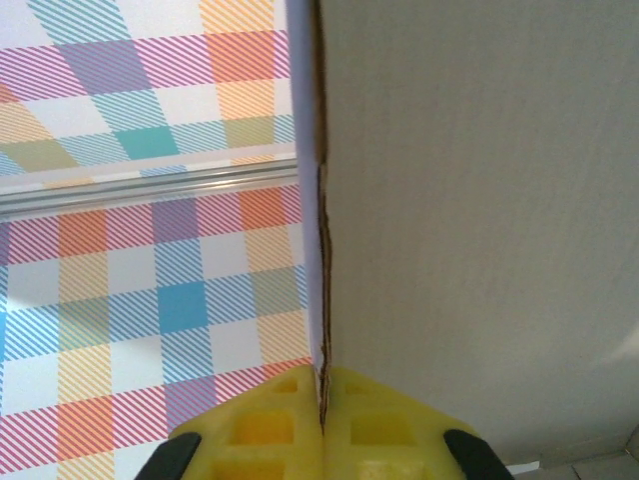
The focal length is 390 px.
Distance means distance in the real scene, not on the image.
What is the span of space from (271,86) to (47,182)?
1.539 feet

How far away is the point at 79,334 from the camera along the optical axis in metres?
0.70

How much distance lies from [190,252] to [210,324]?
14.6 cm

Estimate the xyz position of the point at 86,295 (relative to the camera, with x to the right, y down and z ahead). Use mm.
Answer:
(-423, 100, 721)

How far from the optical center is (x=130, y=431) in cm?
65.6

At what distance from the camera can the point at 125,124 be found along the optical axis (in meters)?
0.62

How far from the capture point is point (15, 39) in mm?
451

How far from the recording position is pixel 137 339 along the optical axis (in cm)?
70.5

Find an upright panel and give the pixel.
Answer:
(479, 200)

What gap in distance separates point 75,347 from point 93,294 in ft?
0.32

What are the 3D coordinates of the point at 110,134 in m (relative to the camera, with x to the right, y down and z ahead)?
(-0.333, -0.174, 0.634)

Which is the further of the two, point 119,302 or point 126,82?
point 119,302

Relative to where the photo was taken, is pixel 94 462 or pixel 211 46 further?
pixel 94 462

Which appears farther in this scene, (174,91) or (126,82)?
(174,91)

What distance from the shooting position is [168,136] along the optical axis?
66.7 cm

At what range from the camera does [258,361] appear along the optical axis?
711mm

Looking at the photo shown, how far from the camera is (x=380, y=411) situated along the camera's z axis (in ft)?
0.23

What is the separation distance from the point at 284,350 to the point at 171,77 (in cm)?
48.6
